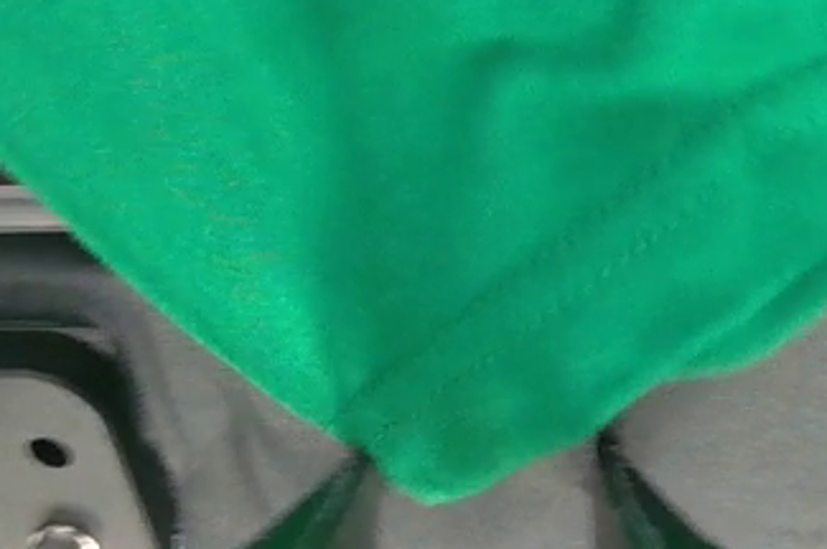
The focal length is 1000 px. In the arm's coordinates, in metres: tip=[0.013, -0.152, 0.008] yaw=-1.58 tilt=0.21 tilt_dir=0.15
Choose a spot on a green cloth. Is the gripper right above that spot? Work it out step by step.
Green cloth: pixel (492, 85)
Where the gripper would land: (476, 478)
Offset right in the picture ≈ 0.002 m
Offset up in the picture ≈ 0.063 m
Picture right, in the arm's axes = (cos(yaw), sin(yaw)) = (cos(-1.58), sin(-1.58)) = (-0.009, -1.000)
Picture up, in the arm's axes = (-sin(yaw), cos(yaw)) = (1.000, -0.009)
Move = offset right × picture right + offset up × picture up = 0.002 × (-0.009, -1.000) + 0.063 × (1.000, -0.009) = (0.063, -0.003) m
Goal = tip + move = (0.013, -0.152) + (0.063, -0.003) = (0.076, -0.155) m
Length of the move = √(0.063² + (-0.003)²) = 0.063 m
Lined up (within 0.02 m)? 0.063 ≥ 0.02, so no
